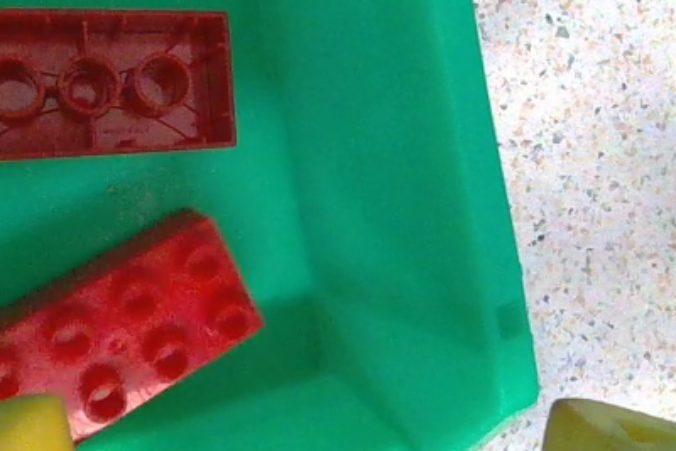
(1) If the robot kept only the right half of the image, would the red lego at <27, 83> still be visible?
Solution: No.
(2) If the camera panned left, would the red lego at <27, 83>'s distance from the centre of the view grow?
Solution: No.
